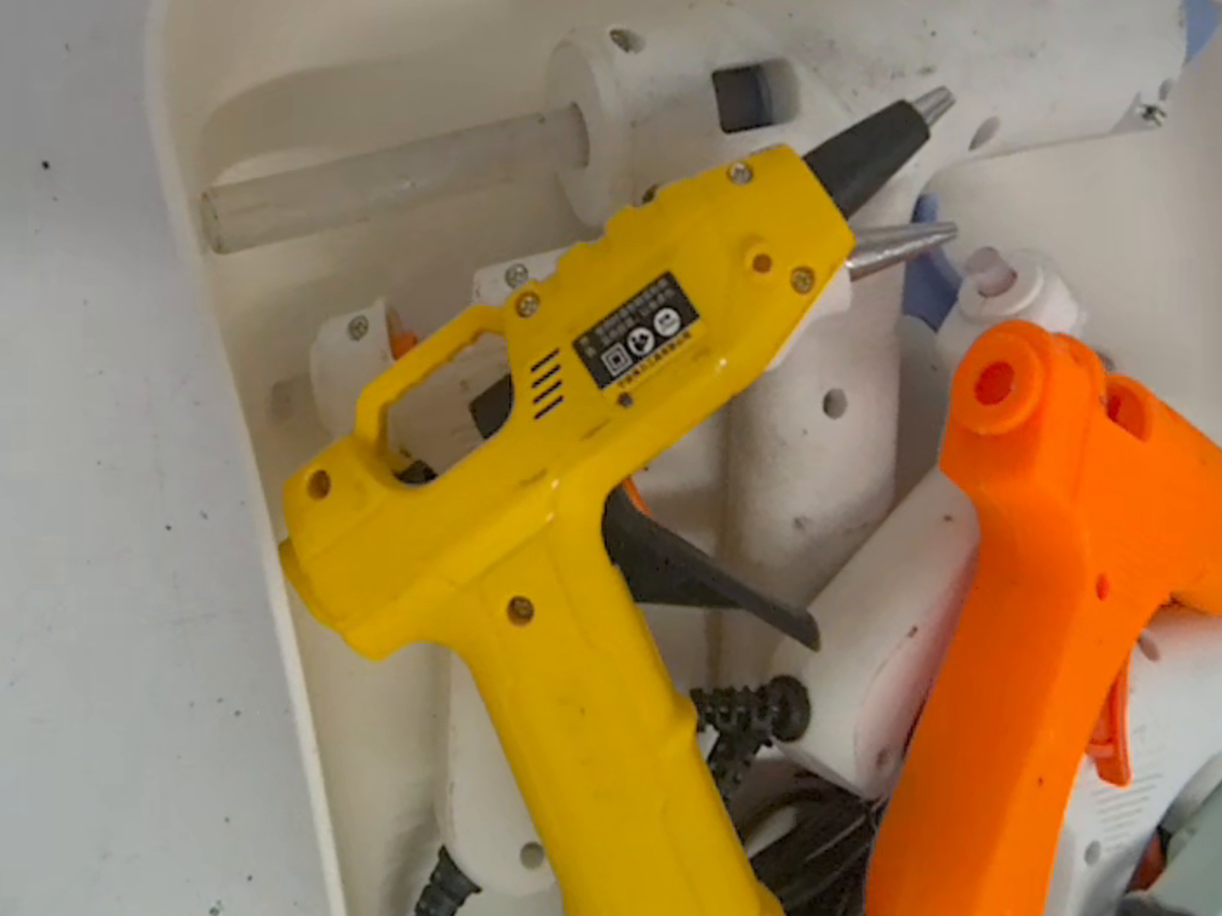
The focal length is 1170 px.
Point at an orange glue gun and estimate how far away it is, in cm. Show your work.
Pixel: (1127, 520)
Edge pixels: (867, 906), (1169, 408)
Apparent size = √((1169 - 867)² + (906 - 408)²) = 582 px
True size ≈ 9.9 cm
Depth = focal length · true size / apparent size = 1170 · 9.9 / 582 = 19.9 cm
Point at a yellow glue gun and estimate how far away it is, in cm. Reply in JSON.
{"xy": [466, 564], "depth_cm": 19.0}
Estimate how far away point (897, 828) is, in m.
0.20
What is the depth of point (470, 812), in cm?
21.7
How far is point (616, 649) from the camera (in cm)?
19.1
